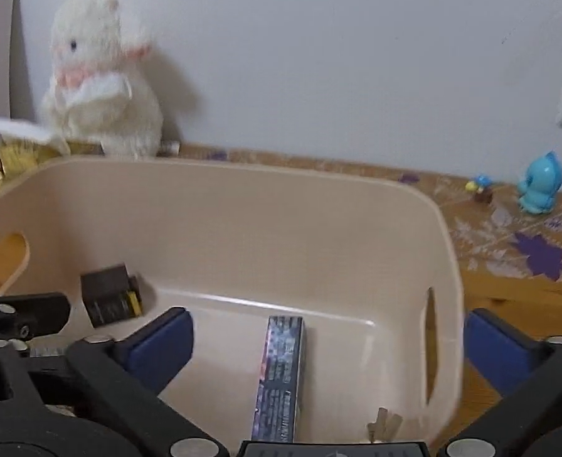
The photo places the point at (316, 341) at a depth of 340 millimetres.
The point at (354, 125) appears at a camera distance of 574 millimetres.
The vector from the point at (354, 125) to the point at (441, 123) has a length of 110 millimetres.
